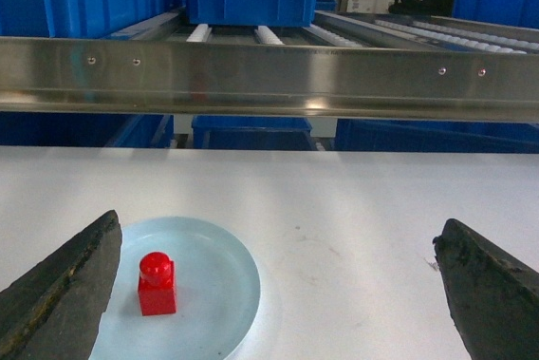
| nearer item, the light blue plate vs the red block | red block |
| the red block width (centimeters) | 3 |
